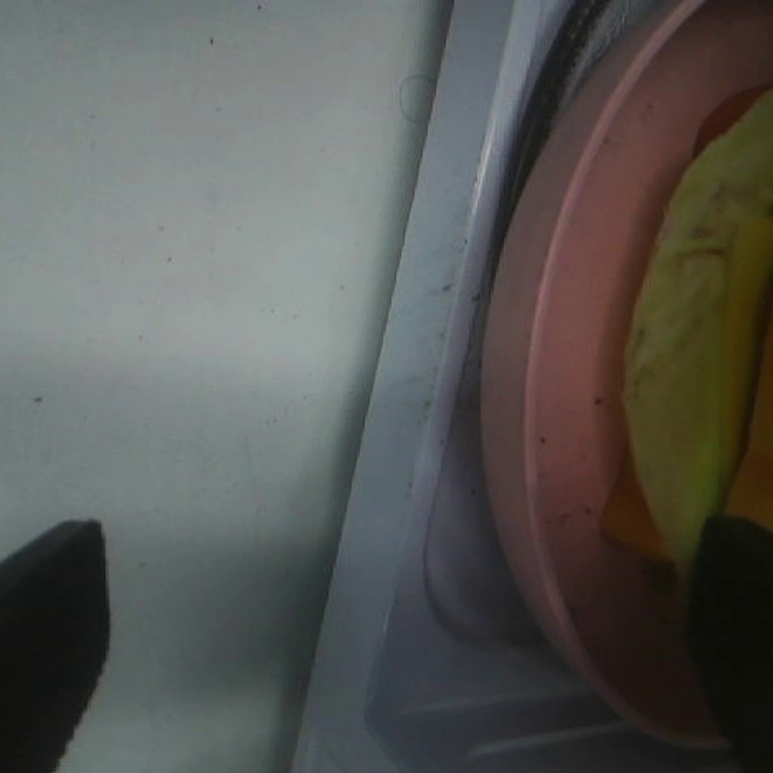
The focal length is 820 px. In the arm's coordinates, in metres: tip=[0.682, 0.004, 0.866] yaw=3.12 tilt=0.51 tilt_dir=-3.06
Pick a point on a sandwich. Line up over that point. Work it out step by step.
Sandwich: pixel (732, 331)
Spot straight below the gripper: (172, 359)
Offset right in the picture ≈ 0.124 m
Offset up in the picture ≈ 0.011 m
Picture right, in the arm's axes = (cos(yaw), sin(yaw)) = (cos(3.12), sin(3.12)) = (-1.000, 0.022)
Picture up, in the arm's axes = (-sin(yaw), cos(yaw)) = (-0.022, -1.000)
Move = offset right * picture right + offset up * picture up = 0.124 * (-1.000, 0.022) + 0.011 * (-0.022, -1.000) = (-0.124, -0.008) m
Goal = tip + move = (0.682, 0.004) + (-0.124, -0.008) = (0.558, -0.004) m
Length of the move = sqrt((-0.124)^2 + (-0.008)^2) = 0.124 m
Lined up before the move (within 0.02 m)? 0.124 >= 0.02, so no
